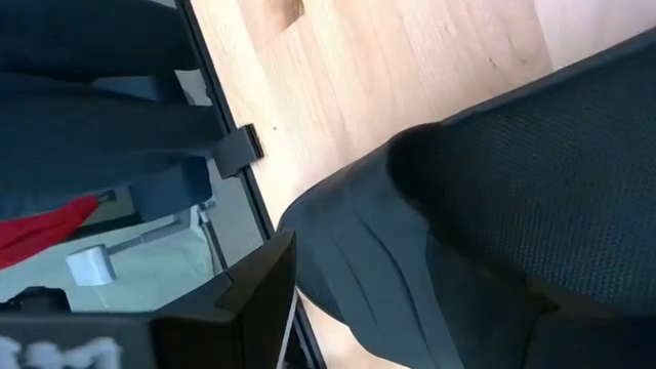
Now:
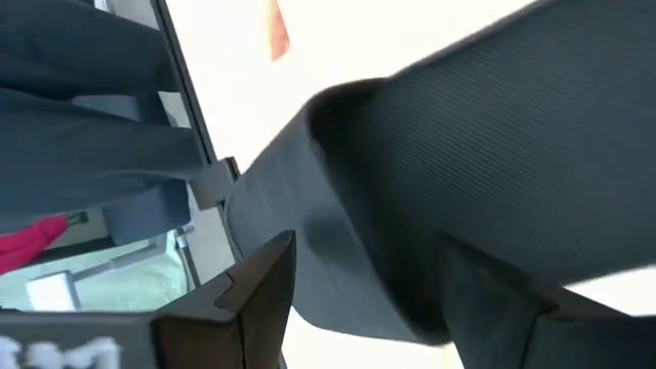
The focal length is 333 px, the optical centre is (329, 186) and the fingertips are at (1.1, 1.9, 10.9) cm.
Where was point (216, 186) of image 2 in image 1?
[236, 154]
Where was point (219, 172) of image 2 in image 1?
[239, 139]
